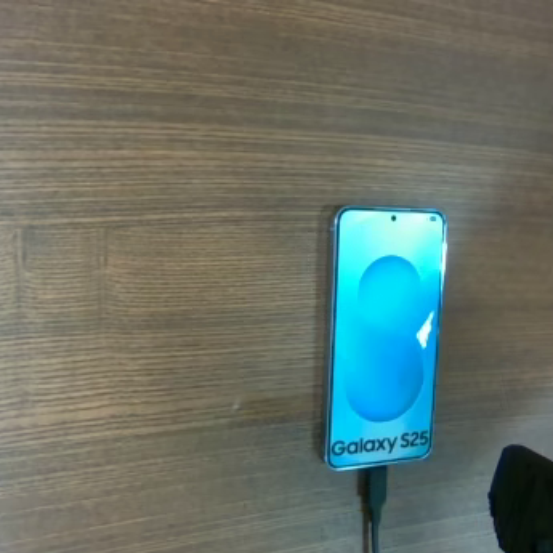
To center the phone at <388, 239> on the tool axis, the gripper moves 80 mm right and 29 mm down.
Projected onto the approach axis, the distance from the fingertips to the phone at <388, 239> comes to 200 mm.
